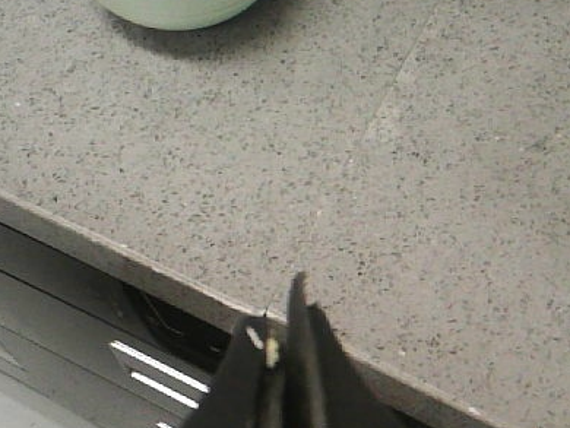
3D distance between the spot at 341,66 and the spot at 53,38	16.6cm
the spot at 341,66 depth (from camera)	39.7cm
the spot at 333,180 depth value	35.8cm
